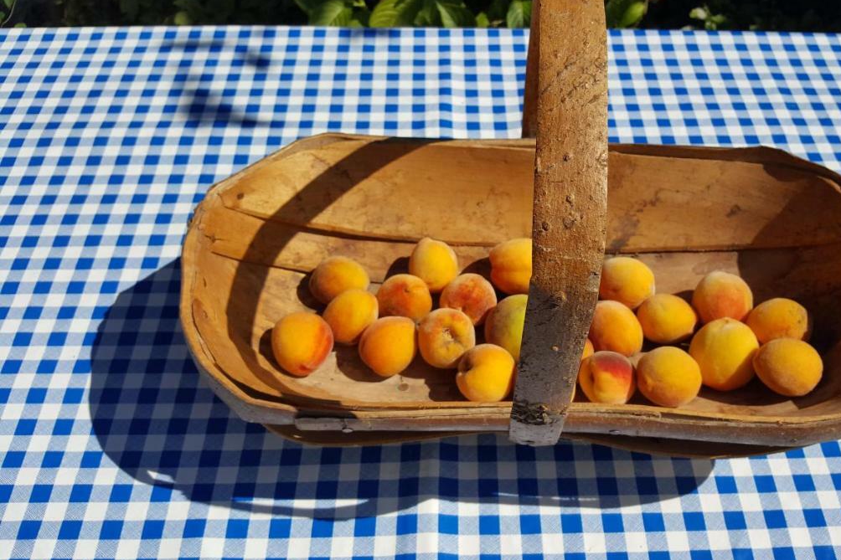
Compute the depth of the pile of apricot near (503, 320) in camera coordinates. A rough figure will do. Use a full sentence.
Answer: The z-distance from the camera to the pile of apricot near (503, 320) is 0.87m.
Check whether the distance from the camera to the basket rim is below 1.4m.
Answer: Yep
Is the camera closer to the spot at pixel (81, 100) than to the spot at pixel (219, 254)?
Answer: Nope
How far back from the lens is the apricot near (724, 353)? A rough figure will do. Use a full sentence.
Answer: Looking through the camera, the apricot near (724, 353) is about 0.85m away.
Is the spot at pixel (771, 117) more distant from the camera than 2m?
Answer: Nope
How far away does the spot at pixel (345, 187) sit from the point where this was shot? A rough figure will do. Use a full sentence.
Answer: From where the picture was taken, the spot at pixel (345, 187) is about 0.94m away.
